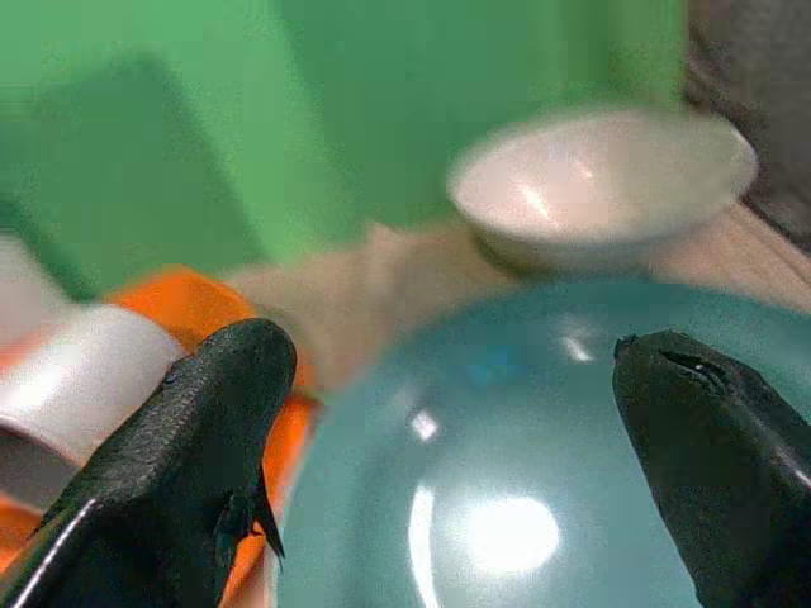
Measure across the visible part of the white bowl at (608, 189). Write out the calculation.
Actual size ≈ 14.6 cm
Edges: (453, 199), (750, 181)
Size in pixels = √((750 - 453)² + (199 - 181)²) = 298 px
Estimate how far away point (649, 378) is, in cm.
8.8
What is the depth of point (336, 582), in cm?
16.8
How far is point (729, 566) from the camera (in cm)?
6.7
